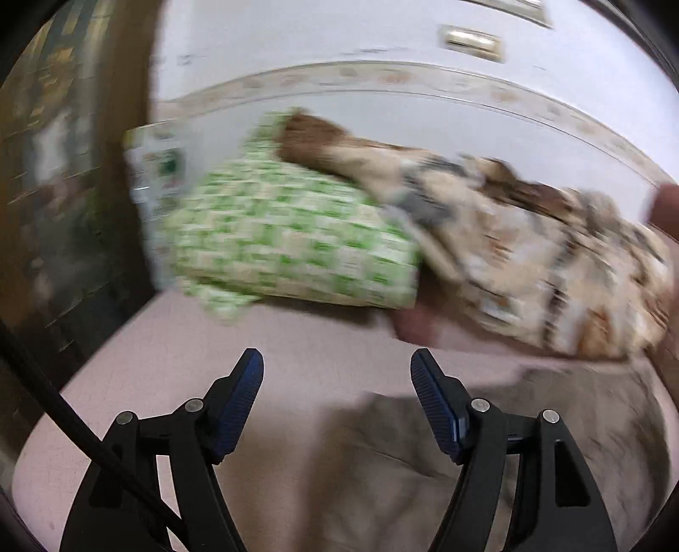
I need to know which is nearer the camera, point 354,342 or point 458,443.
A) point 458,443 B) point 354,342

A)

the depth at the green-checked pillow located at 289,242?
A) 592 mm B) 902 mm C) 389 mm

C)

I need to know which of point 524,331 and point 208,286 is farther from the camera.
A) point 524,331 B) point 208,286

B)

Distance between point 220,91 and the green-checked pillow located at 289,242 please
A) 690 mm B) 1090 mm

A)

In this image, which is closer: point 220,91 or point 528,267?
A) point 220,91 B) point 528,267

B)

Compute the depth of point 481,333 in camera coordinates.
A) 49 mm B) 211 mm C) 102 mm D) 435 mm

D)

What is the Euclidean distance between point 208,286 and point 524,331?
A) 232 mm B) 636 mm C) 140 mm D) 384 mm

B)

